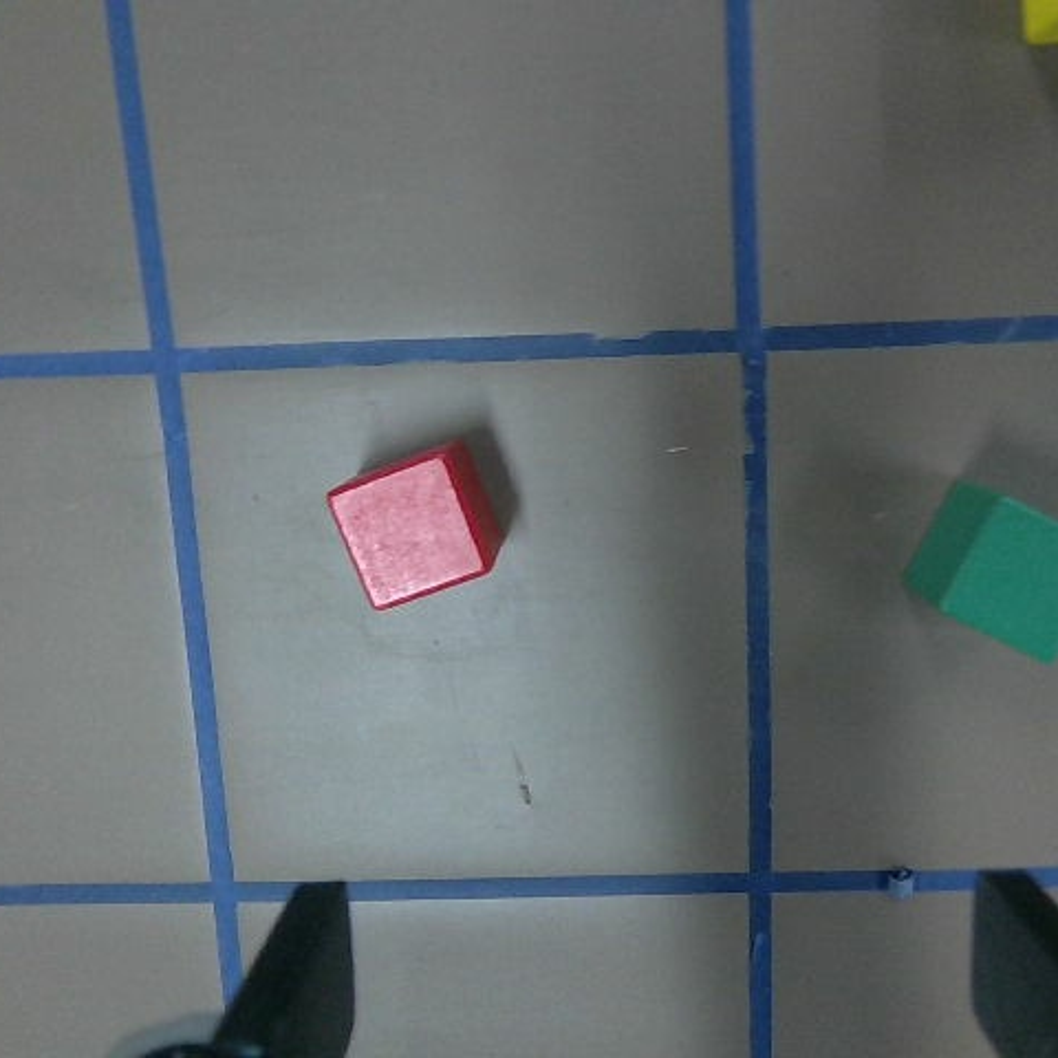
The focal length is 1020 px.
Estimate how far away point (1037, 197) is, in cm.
39.9
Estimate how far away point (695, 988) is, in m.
0.465
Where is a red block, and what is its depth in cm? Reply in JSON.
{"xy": [419, 527], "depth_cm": 37.5}
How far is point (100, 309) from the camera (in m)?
0.412
